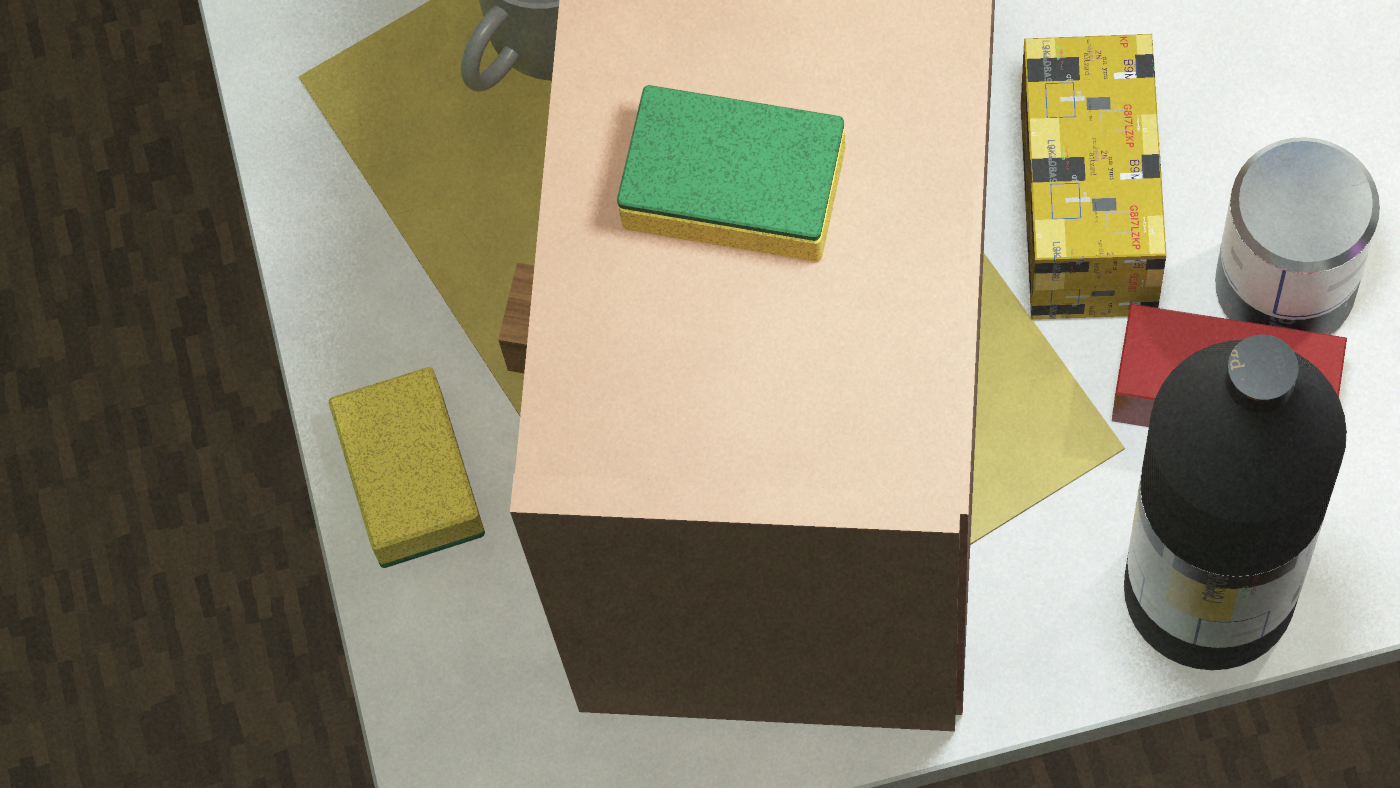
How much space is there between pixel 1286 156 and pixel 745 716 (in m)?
0.39

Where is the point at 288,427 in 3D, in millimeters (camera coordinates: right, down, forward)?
(-320, 26, 2735)

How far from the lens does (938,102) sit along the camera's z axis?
5.108 feet

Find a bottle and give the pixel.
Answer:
(1231, 501)

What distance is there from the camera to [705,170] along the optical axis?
151.9 centimetres

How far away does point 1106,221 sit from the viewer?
1.78 m

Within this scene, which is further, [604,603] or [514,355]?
[514,355]

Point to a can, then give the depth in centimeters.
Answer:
[1297,236], 174.7 centimeters

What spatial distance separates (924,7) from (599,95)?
0.15 m

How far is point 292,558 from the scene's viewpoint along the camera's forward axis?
269.7 cm

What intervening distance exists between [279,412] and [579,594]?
3.840 feet

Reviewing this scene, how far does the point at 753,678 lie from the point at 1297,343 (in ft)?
1.10

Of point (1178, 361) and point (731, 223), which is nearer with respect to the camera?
point (731, 223)

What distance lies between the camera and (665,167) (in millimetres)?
1521

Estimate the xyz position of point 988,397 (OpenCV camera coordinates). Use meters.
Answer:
(0.151, 0.002, 1.841)

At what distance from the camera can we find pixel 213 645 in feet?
8.78

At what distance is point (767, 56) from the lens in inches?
61.82

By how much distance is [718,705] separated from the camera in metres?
1.76

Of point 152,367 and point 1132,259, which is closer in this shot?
point 1132,259
